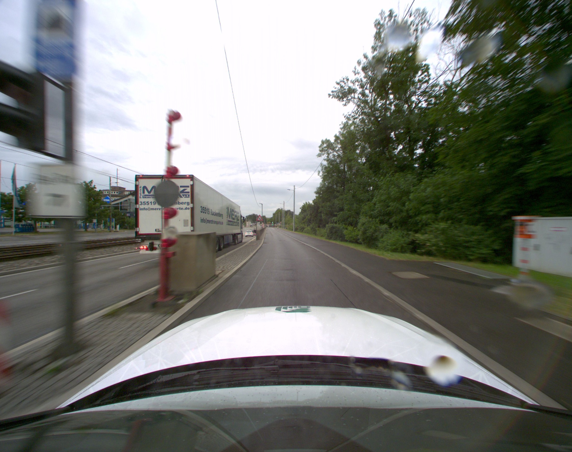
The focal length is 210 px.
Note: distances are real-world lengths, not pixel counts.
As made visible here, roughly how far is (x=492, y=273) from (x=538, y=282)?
90cm

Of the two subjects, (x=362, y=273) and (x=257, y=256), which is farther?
(x=257, y=256)

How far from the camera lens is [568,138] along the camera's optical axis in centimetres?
502

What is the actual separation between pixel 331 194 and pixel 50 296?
31318mm

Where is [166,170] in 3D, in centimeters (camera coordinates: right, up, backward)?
(-272, 117, -472)

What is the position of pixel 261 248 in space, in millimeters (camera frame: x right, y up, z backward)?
(-2002, -1689, -15192)

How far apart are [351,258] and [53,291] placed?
386 inches

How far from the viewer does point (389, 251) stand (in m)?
12.7

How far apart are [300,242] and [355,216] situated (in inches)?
278

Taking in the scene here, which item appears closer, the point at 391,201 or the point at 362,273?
the point at 362,273

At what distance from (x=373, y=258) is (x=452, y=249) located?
3386 millimetres

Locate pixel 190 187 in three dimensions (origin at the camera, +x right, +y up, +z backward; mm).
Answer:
(-4518, 1694, -9738)

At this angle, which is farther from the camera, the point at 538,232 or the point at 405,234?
the point at 405,234

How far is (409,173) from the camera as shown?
721 inches

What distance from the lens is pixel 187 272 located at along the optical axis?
5.01 meters

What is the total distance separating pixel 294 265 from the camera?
28.1ft

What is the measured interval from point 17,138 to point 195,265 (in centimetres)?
332

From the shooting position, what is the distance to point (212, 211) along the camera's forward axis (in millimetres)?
12961

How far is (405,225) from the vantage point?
16.6 meters

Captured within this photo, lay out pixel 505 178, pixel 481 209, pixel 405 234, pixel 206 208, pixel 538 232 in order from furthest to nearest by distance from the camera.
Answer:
pixel 405 234 → pixel 206 208 → pixel 481 209 → pixel 505 178 → pixel 538 232

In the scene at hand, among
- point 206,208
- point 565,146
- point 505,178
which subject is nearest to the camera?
point 565,146

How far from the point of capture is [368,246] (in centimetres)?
1509

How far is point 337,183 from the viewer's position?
3087 cm
